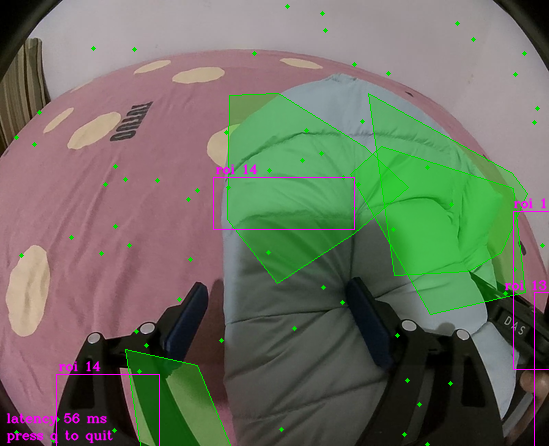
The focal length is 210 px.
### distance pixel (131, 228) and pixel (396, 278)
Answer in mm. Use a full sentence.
The distance separating pixel (131, 228) and pixel (396, 278) is roughly 184 mm.

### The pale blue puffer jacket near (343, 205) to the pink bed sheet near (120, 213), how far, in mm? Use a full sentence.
Between the pale blue puffer jacket near (343, 205) and the pink bed sheet near (120, 213), the distance is 170 mm.

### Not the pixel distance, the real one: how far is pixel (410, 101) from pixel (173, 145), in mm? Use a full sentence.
Measured in 3D, the distance from pixel (410, 101) to pixel (173, 145) is 598 mm.

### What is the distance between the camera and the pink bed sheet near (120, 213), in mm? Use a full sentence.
The camera is separated from the pink bed sheet near (120, 213) by 141 mm.

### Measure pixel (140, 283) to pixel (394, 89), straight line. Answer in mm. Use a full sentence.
In the real scene, pixel (140, 283) and pixel (394, 89) are separated by 693 mm, point to point.

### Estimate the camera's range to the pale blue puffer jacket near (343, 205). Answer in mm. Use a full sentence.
The pale blue puffer jacket near (343, 205) appears at a camera distance of 114 mm.

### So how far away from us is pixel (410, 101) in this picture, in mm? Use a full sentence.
The distance from the camera to pixel (410, 101) comes out to 418 mm.

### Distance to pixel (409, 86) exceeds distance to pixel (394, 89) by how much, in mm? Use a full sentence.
Pixel (409, 86) is more remote from the camera than pixel (394, 89) by 96 mm.

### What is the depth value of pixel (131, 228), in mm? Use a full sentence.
Looking through the camera, pixel (131, 228) is about 136 mm away.

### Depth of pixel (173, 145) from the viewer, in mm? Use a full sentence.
The camera sees pixel (173, 145) at a depth of 190 mm.

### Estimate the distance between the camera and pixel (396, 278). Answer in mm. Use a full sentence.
Pixel (396, 278) is at a depth of 101 mm.

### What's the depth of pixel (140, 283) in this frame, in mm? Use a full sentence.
The distance between the lens and pixel (140, 283) is 117 mm.

